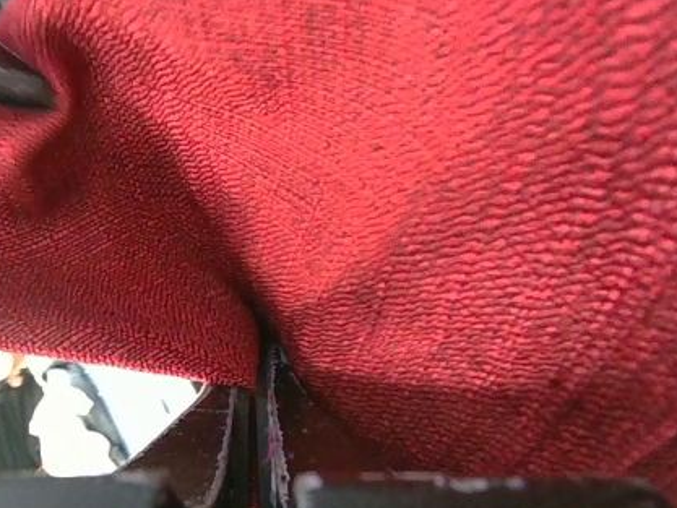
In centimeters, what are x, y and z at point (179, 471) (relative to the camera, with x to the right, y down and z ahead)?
(-2.0, 2.7, 7.6)

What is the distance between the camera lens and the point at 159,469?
7.6 centimetres

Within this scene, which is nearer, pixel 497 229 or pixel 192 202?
pixel 497 229

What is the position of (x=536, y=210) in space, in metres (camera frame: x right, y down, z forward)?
(0.024, -0.005, 0.081)

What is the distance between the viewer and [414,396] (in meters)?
0.109

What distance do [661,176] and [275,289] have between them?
76 millimetres

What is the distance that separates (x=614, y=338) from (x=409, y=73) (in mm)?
42

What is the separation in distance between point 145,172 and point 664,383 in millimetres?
95

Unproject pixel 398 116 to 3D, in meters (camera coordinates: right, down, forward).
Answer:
(0.008, -0.019, 0.091)

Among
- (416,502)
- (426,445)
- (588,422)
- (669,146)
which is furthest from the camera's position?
(426,445)

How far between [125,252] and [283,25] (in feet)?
0.197

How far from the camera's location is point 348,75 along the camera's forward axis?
0.094 meters

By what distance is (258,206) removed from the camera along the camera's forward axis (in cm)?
12.0

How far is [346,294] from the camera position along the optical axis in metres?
0.112

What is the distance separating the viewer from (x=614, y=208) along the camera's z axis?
7.4cm

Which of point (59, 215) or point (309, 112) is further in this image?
point (59, 215)

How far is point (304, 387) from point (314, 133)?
0.155 ft

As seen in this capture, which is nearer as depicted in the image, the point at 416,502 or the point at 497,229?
the point at 416,502

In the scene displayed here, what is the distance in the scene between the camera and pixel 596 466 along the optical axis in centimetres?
9.0

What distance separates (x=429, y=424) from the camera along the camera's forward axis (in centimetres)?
11.0

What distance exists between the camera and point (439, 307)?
0.324 feet

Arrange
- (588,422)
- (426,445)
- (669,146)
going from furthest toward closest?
(426,445)
(588,422)
(669,146)
